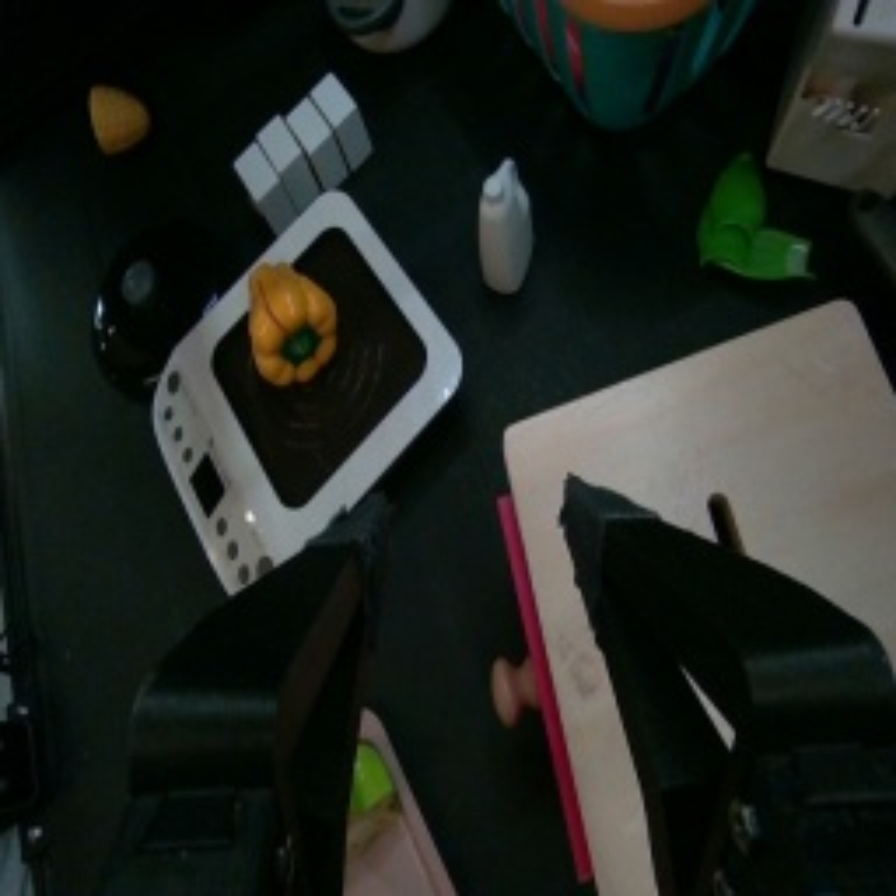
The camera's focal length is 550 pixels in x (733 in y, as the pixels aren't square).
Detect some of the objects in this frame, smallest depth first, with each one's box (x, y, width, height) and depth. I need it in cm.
- wooden cutting board: [504, 301, 392, 595]; 21.6 cm
- yellow bell pepper: [248, 262, 88, 123]; 31.3 cm
- teal striped basket: [500, 0, 256, 130]; 32.2 cm
- white plastic bottle: [480, 158, 52, 136]; 33.4 cm
- green plastic object: [696, 154, 116, 126]; 34.2 cm
- white rectangular block: [287, 98, 63, 91]; 39.4 cm
- white rectangular block: [234, 144, 64, 90]; 39.4 cm
- white rectangular block: [312, 74, 59, 94]; 40.1 cm
- white rectangular block: [256, 116, 62, 98]; 40.1 cm

